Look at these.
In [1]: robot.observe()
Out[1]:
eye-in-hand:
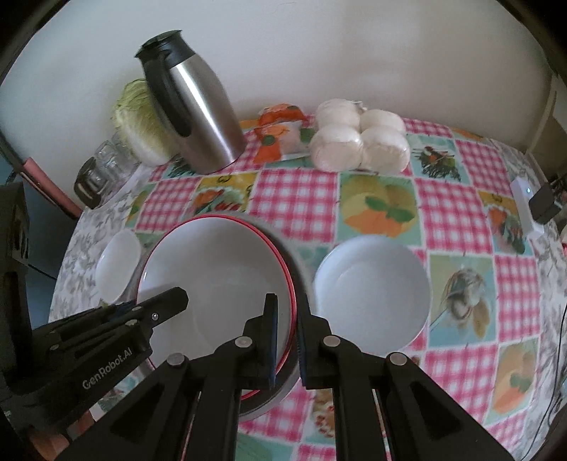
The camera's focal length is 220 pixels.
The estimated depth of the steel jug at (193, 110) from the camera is 26.5cm.
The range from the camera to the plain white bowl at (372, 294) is 20.3cm.
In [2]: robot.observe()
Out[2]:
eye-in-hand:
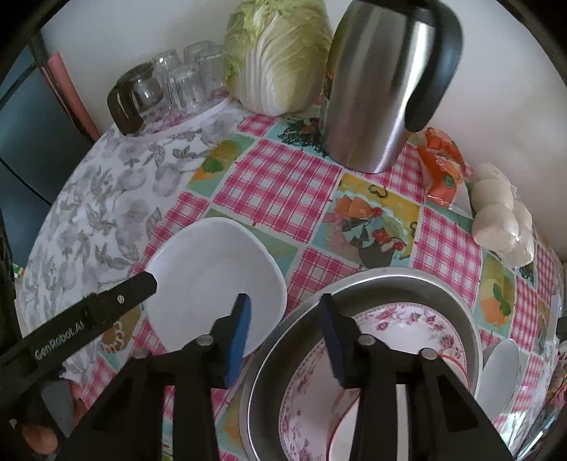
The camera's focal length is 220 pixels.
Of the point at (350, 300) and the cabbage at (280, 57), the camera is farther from the cabbage at (280, 57).
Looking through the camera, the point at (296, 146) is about 28.1cm away.
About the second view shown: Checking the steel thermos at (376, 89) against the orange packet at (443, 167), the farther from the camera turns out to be the orange packet.
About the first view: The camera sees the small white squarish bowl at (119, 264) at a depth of 27.6cm.
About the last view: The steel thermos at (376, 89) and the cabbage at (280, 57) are 11.6cm apart.
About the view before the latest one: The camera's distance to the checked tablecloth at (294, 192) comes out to 31.0cm.
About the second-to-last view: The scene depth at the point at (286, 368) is 16.4cm.
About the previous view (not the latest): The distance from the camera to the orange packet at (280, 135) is 31.7cm.
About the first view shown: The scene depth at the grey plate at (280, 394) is 15.0cm.
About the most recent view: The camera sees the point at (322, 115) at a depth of 24.5cm.
